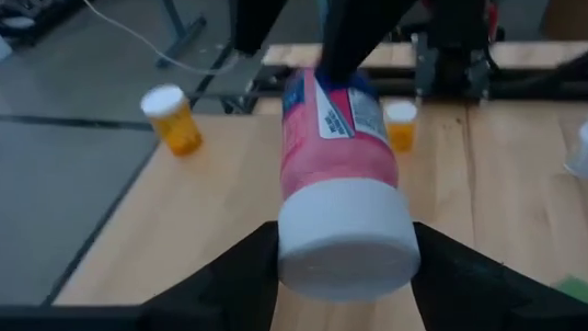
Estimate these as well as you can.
Find the distance between the surface at <142, 200> and the camera.
(A) 0.68m (B) 0.38m (C) 1.23m
B
Find the distance between the surface at <79, 174> and the camera.
(A) 1.99m (B) 0.40m (C) 1.17m (D) 0.68m
A
Find the distance between the surface at <52, 134> and the camera.
(A) 0.28m (B) 0.57m (C) 1.15m (D) 2.30m
D
Find the distance between the surface at <91, 173> and the camera.
(A) 1.97m (B) 4.31m
A
Find the distance between the surface at <128, 185> and the camera.
(A) 0.84m (B) 1.84m
B
